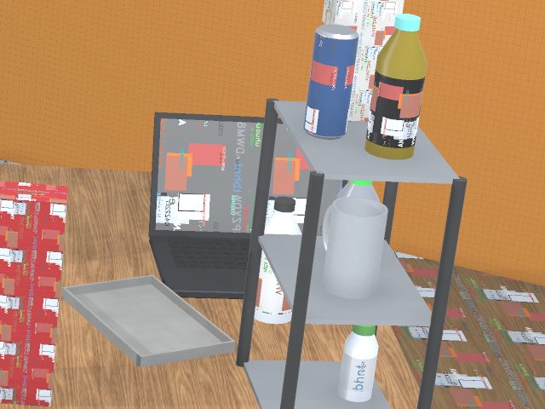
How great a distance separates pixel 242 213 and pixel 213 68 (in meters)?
1.905

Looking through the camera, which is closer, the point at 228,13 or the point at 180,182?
the point at 180,182

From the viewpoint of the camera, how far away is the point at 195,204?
294.6 cm

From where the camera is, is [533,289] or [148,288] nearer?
[148,288]

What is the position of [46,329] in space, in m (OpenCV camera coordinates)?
(-0.282, 0.156, 2.355)

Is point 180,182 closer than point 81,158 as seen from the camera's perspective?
Yes

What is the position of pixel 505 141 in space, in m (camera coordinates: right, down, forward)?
(0.572, -0.156, 4.632)

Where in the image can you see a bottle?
(397,93)

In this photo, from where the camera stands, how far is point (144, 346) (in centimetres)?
258.4

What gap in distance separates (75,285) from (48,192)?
455 millimetres

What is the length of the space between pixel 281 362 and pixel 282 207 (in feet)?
0.749

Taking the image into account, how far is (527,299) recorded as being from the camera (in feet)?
15.169

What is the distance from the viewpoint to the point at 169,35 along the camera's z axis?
15.885 ft

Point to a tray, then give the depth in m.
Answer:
(147, 320), 2.662 m

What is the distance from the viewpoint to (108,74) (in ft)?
16.187

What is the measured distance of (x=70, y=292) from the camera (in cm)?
269.1

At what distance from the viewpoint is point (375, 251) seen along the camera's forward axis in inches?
91.56

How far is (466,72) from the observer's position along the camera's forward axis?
15.130ft

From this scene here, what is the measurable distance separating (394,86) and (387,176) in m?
0.111
